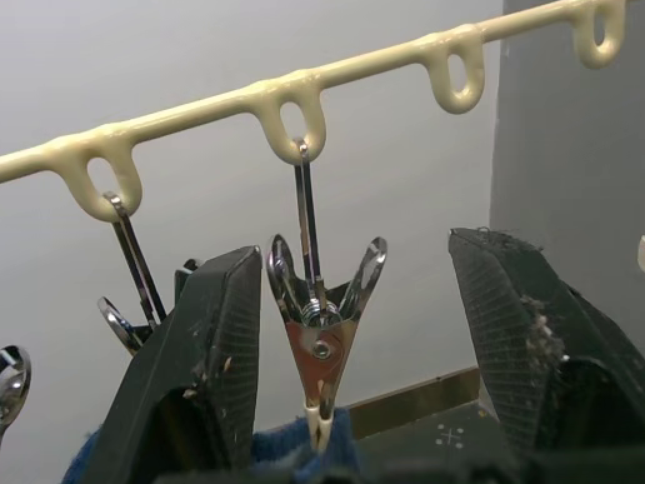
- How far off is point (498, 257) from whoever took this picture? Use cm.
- The camera sees point (498, 257) at a depth of 8.3 cm.
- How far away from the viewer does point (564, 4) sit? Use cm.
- In camera coordinates, point (564, 4) has a depth of 12.3 cm.
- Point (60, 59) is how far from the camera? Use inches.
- Measured from the camera, point (60, 59) is 25.3 in away.
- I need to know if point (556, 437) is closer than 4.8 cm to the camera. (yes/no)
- No
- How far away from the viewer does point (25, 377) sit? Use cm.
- Measured from the camera, point (25, 377) is 13.1 cm away.
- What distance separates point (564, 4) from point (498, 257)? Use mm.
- The real-world distance between point (564, 4) and point (498, 257) is approximately 81 mm.
